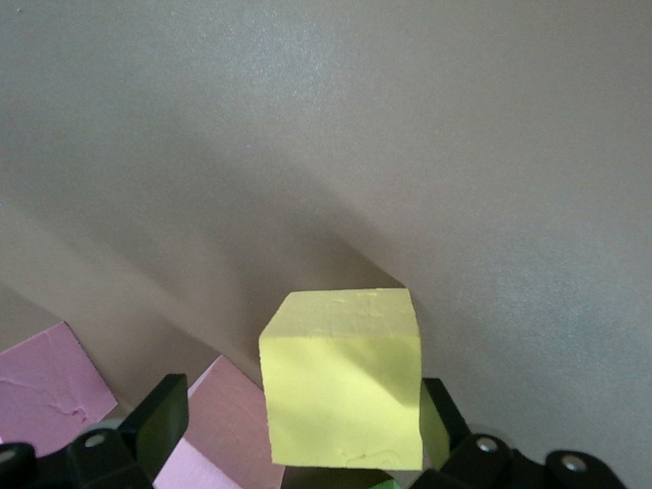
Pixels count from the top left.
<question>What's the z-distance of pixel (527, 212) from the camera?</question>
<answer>Approximately 0.190m</answer>
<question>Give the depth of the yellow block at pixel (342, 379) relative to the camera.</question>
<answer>Approximately 0.154m</answer>
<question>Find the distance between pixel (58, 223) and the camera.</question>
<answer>Approximately 0.219m</answer>
